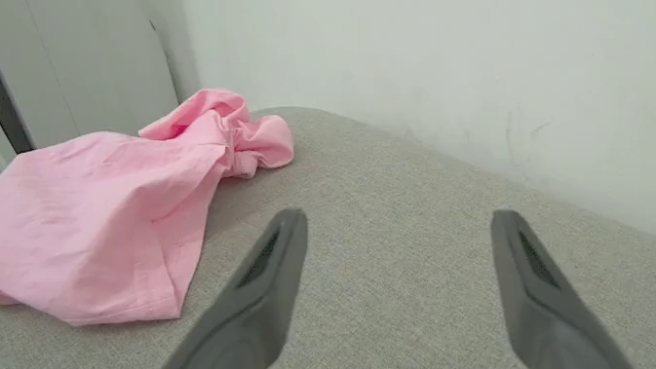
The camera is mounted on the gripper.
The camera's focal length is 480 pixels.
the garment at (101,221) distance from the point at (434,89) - 42.8 centimetres.
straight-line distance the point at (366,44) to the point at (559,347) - 63.7 centimetres.
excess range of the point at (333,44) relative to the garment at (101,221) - 39.8 centimetres.
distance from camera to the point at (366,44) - 66.7 centimetres.
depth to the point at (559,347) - 7.1 centimetres.
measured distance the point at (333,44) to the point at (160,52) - 49.4 centimetres.
